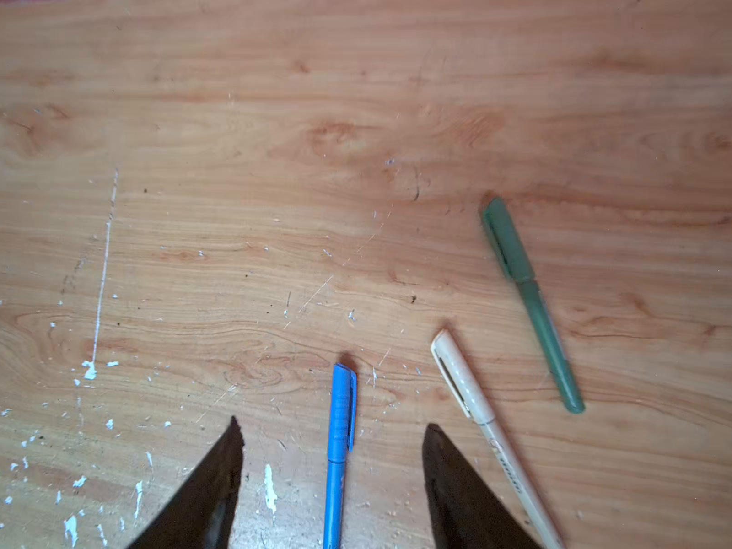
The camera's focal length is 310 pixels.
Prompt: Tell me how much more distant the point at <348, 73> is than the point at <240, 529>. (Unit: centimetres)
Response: 5.7 cm

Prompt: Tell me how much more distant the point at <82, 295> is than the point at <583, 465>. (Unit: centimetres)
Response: 3.5 cm

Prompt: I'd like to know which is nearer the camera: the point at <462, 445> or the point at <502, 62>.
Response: The point at <462, 445>

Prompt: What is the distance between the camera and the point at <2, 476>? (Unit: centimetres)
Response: 22.3 cm

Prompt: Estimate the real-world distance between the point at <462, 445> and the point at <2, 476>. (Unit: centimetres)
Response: 36.3 cm

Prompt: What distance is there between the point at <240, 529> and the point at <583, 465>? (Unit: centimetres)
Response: 22.9 cm

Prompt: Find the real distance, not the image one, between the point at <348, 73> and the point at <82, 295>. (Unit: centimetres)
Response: 30.0 cm

